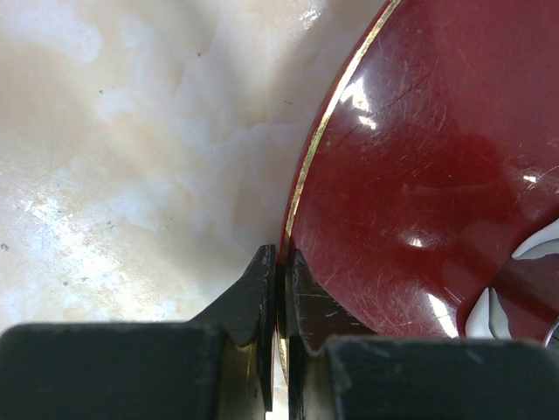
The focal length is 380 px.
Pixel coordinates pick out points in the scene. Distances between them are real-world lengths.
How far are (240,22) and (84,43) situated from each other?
4.7cm

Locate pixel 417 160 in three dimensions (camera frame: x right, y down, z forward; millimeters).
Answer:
(55, -20, 150)

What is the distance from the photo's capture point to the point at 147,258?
5.44 inches

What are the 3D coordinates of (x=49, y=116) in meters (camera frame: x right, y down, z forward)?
(-0.070, -0.028, 0.113)

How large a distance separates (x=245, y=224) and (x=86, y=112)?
0.214ft

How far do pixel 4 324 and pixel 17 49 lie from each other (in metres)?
0.09

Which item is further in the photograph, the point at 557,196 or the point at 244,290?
the point at 557,196

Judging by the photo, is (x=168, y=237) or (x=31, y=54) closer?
(x=31, y=54)

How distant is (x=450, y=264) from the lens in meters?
0.17

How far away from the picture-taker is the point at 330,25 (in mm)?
125

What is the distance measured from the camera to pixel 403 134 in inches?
5.68

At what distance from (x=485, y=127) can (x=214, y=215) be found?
0.376 ft

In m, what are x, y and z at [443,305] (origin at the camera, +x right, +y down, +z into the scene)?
(0.080, 0.047, 0.184)

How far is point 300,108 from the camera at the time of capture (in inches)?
5.24

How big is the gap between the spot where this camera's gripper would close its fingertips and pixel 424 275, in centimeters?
7.2

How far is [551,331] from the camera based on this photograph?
156 millimetres

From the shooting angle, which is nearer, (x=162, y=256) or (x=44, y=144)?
(x=44, y=144)

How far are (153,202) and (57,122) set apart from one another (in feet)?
0.12

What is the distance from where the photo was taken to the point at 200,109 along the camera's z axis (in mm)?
124

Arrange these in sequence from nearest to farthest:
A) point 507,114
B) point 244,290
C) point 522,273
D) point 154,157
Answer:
1. point 244,290
2. point 154,157
3. point 507,114
4. point 522,273

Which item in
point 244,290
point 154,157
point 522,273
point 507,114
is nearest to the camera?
point 244,290

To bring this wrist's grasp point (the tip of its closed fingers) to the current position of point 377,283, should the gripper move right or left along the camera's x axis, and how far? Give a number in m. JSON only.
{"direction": "right", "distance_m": 0.044}

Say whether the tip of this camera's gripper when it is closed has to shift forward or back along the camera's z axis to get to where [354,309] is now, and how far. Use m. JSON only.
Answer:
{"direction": "forward", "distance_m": 0.019}

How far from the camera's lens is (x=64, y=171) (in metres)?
0.12

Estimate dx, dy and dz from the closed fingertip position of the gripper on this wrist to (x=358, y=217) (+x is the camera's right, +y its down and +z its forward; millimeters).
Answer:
(32, -16, 3)

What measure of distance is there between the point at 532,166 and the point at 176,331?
0.18 m

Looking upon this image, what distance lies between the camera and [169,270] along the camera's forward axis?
0.14 metres
